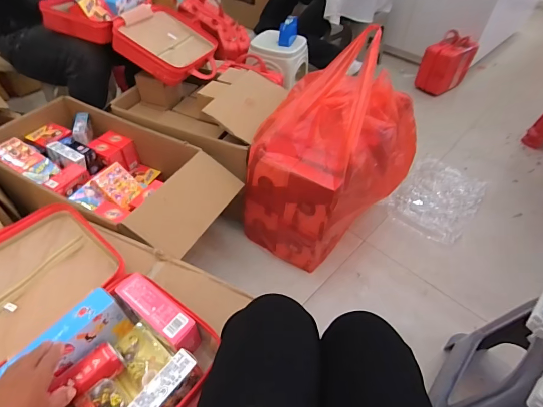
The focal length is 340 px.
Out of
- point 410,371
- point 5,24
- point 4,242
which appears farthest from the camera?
point 5,24

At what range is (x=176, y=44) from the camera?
113.6cm

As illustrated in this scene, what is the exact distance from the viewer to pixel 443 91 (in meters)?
1.869

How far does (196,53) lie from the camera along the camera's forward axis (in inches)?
44.60

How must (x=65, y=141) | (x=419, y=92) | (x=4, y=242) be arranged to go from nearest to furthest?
(x=4, y=242), (x=65, y=141), (x=419, y=92)

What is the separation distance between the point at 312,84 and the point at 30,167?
80.0cm

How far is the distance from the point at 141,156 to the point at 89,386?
790 millimetres

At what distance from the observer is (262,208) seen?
1008mm

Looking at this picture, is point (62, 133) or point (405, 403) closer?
point (405, 403)

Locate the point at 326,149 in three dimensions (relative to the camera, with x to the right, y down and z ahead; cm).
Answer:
(14.1, -14.0, 86.9)

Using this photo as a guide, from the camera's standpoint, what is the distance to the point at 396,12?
204.2 cm

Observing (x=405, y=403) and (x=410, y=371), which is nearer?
(x=405, y=403)

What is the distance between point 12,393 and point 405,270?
1044 millimetres

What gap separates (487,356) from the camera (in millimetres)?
928

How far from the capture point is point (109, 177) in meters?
0.854

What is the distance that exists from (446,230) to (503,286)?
0.245 m

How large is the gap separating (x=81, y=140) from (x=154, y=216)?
0.447m

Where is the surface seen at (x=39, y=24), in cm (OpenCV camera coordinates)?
(-77.2, -59.4, 111.6)

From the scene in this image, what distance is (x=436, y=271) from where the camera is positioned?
1160mm

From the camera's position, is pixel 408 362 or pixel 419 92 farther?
pixel 419 92

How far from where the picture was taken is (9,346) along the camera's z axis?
0.553 m

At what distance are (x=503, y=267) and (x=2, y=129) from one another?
167.3cm

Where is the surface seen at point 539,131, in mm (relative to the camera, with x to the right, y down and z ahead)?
(1240, -333, 1554)
